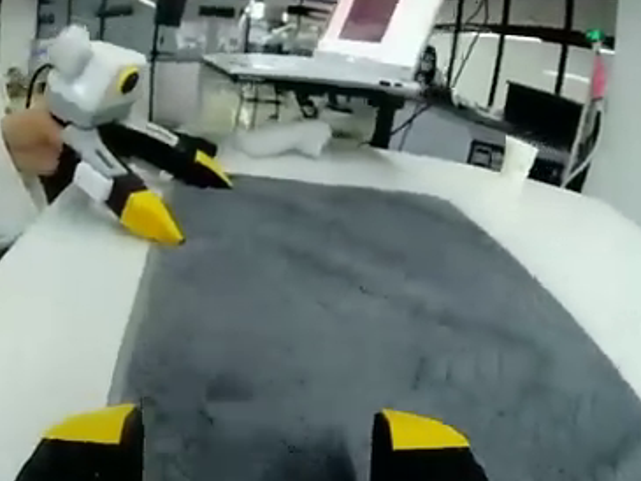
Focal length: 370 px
Report the point-to-point distance between the towel at (366, 353) and the open laptop at (374, 21). Report lengths in centimeters.
Answer: ~56.3 cm
So how far is the spot at pixel (471, 113) from the spot at pixel (185, 236)? Report lengths in centimeters.
Answer: ~255.5 cm
What's the camera-distance offset of the open laptop at (374, 21) beyond the towel at (366, 353)? Report lengths in centimeters.
Answer: ~35.8 cm
